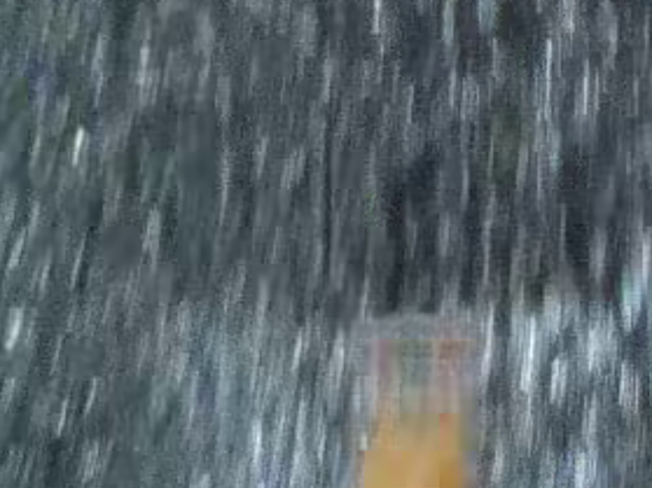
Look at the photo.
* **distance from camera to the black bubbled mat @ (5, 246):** 24.3 cm
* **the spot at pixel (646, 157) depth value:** 23.8 cm
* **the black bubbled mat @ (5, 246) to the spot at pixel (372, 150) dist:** 6.3 cm
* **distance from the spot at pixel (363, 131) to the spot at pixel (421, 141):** 1.0 cm
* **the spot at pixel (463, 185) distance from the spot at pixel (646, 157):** 3.1 cm
